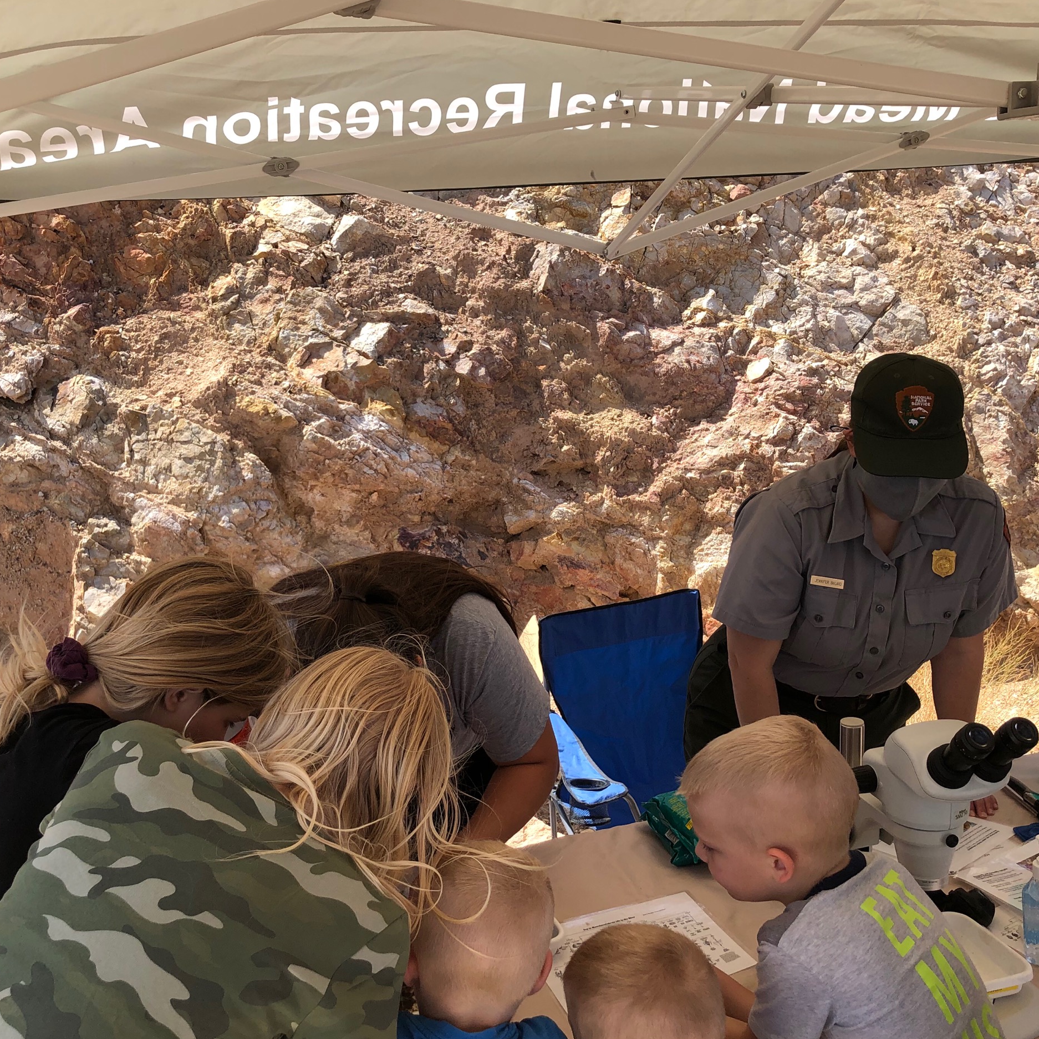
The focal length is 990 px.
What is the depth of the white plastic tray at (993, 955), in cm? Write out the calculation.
Edge pixels: (957, 913), (1008, 995)
True size ≈ 13.7 cm
Size in the image = √((1008 − 957)² + (995 − 913)²) = 97 px
Depth = focal length × true size ÷ size in the image = 990 × 13.7 ÷ 97 = 139.8 cm
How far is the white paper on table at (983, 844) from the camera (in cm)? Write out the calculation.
Edge pixels: (980, 818), (955, 873)
True size ≈ 11.2 cm
Size in the image = √((980 − 955)² + (873 − 818)²) = 60 px
Depth = focal length × true size ÷ size in the image = 990 × 11.2 ÷ 60 = 184.8 cm
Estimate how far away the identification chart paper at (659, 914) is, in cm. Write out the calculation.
Edge pixels: (549, 987), (742, 947)
True size ≈ 31.8 cm
Size in the image = √((742 − 549)² + (987 − 947)²) = 197 px
Depth = focal length × true size ÷ size in the image = 990 × 31.8 ÷ 197 = 159.8 cm
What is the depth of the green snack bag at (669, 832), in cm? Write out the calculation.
Edge pixels: (660, 793), (681, 866)
True size ≈ 13.8 cm
Size in the image = √((681 − 660)² + (866 − 793)²) = 76 px
Depth = focal length × true size ÷ size in the image = 990 × 13.8 ÷ 76 = 179.8 cm
